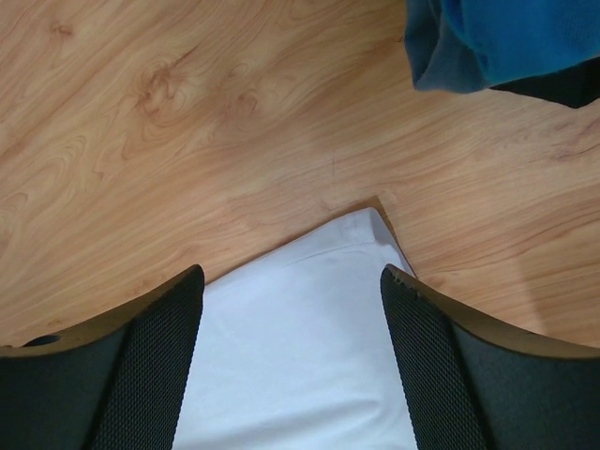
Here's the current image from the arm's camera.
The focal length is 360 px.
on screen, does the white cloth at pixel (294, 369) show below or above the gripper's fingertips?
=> below
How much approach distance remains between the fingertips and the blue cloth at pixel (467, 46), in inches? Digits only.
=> 0.7
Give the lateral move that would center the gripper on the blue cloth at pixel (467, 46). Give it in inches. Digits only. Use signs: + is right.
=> 1.9
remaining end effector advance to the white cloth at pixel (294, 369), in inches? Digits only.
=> 0.8
